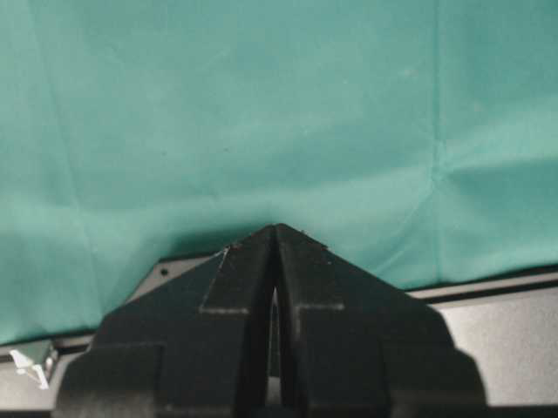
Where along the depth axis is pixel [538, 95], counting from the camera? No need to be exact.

38 centimetres

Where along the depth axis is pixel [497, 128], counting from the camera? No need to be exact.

39 centimetres

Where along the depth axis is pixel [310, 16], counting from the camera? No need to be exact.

35 centimetres

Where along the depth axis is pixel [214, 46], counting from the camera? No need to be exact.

35 centimetres

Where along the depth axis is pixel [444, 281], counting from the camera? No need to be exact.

43 centimetres

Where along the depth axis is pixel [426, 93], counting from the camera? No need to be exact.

37 centimetres

